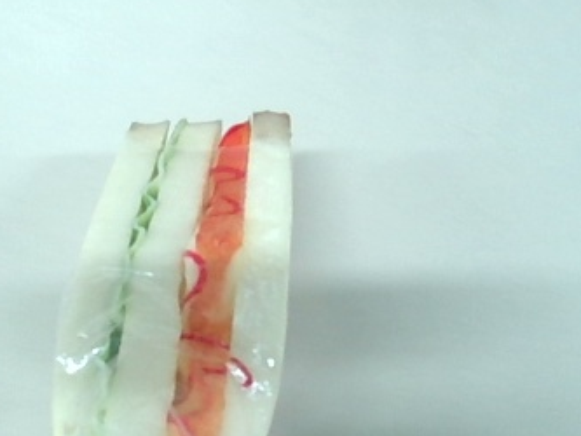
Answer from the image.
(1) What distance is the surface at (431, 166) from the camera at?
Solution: 252 mm
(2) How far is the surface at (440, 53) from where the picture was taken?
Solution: 249 mm
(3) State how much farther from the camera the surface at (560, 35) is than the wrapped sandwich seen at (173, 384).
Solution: 137 mm
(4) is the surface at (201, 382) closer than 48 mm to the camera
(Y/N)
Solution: N
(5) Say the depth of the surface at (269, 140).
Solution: 159 mm
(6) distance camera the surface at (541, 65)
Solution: 255 mm
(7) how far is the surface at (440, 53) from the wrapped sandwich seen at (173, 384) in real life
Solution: 172 mm
